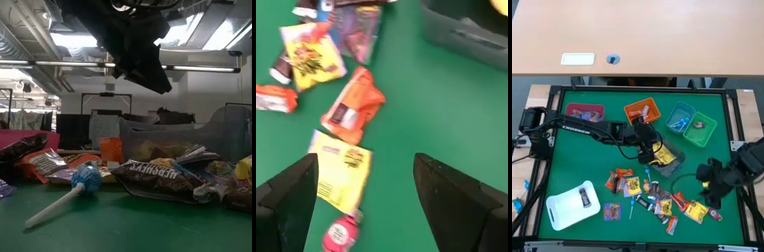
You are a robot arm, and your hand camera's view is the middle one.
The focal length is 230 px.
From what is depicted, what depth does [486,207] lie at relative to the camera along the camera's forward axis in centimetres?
6.7

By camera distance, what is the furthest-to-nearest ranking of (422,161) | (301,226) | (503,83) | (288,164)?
(288,164)
(503,83)
(422,161)
(301,226)

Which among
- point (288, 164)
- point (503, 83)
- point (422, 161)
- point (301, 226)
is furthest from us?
point (288, 164)

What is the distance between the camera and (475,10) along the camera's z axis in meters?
0.250

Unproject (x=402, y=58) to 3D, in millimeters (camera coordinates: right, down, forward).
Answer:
(21, -76, 262)

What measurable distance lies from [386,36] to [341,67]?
6.4cm

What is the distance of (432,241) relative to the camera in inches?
10.20

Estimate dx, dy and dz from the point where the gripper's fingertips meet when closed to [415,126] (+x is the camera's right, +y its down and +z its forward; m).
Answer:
(0.042, -0.017, 0.151)

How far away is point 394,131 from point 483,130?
9.0 centimetres

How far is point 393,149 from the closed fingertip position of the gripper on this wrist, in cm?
15.5

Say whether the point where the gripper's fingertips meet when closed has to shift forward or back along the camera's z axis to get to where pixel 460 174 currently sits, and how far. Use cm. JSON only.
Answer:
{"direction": "back", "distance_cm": 2.2}

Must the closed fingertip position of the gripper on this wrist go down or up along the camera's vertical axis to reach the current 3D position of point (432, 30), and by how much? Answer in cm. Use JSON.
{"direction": "up", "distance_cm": 10.4}

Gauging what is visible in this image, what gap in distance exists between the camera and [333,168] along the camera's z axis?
261mm

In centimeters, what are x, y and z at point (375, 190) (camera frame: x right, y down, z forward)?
(-0.9, 7.4, 26.6)

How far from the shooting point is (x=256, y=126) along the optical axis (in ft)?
0.930

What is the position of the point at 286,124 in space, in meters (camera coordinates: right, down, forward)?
(-0.123, -0.002, 0.278)

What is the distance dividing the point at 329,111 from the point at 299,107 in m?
0.043

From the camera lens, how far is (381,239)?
0.266 meters

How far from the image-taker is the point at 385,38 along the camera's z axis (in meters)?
0.263

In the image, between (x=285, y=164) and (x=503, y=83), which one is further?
(x=285, y=164)

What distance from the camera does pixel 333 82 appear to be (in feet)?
0.888

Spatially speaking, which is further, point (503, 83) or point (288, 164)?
point (288, 164)

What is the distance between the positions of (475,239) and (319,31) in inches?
9.63

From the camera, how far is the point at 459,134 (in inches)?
10.04

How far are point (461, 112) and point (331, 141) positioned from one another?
14.7 centimetres

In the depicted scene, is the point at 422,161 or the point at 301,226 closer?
the point at 301,226

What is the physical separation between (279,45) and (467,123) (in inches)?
9.63
